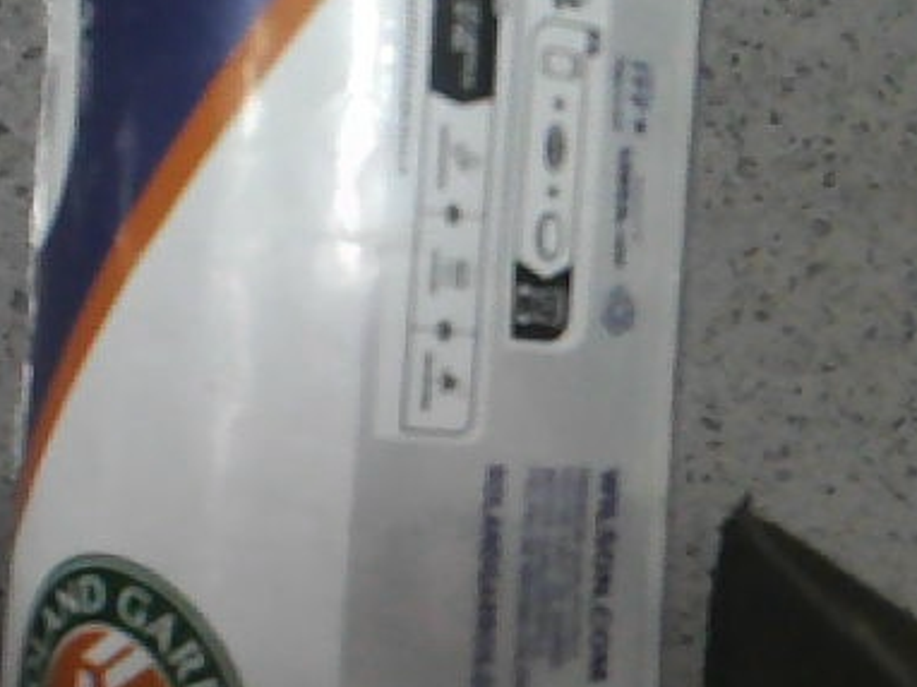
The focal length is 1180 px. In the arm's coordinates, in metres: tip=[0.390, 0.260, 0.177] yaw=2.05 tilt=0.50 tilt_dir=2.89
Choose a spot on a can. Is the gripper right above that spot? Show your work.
Can: at (351, 301)
Going straight down, the gripper lands at: (325, 621)
Offset right in the picture ≈ -0.004 m
Offset up in the picture ≈ 0.031 m
Picture right, in the arm's axes = (cos(yaw), sin(yaw)) = (cos(2.05), sin(2.05)) = (-0.461, 0.887)
Picture up, in the arm's axes = (-sin(yaw), cos(yaw)) = (-0.887, -0.461)
Move = offset right × picture right + offset up × picture up = -0.004 × (-0.461, 0.887) + 0.031 × (-0.887, -0.461) = (-0.026, -0.018) m
Goal = tip + move = (0.390, 0.260) + (-0.026, -0.018) = (0.364, 0.242) m
Length of the move = √((-0.026)² + (-0.018)²) = 0.032 m
Lined up (within 0.02 m)? 0.032 ≥ 0.02, so no
